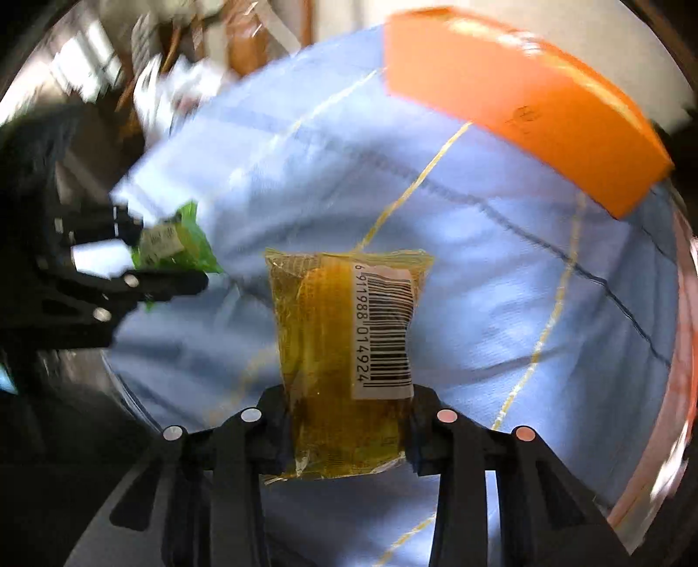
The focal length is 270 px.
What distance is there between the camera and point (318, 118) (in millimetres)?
245

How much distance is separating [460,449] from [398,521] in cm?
12.9

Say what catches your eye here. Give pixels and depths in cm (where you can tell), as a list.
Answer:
- yellow clear packet (340,349)
- white bag (175,83)
- green packet (175,244): 14.1 cm

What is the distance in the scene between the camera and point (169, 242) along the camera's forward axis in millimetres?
140

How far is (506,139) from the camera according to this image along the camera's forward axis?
22.1 cm

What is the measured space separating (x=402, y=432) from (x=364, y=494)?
98 mm

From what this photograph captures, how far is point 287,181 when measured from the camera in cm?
21.7

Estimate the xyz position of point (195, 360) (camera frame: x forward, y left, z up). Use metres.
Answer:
(0.175, 0.118, -0.051)

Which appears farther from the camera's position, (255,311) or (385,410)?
(255,311)

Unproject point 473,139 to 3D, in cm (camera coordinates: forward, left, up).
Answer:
(22.1, -12.4, 15.7)

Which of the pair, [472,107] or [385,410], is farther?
[472,107]

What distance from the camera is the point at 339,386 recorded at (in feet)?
0.293

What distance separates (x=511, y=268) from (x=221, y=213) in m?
0.245

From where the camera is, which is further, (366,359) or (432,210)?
(432,210)

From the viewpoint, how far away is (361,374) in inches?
3.54

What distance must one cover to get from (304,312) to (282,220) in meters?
0.131

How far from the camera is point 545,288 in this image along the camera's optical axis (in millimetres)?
167

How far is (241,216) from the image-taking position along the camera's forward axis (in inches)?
8.28
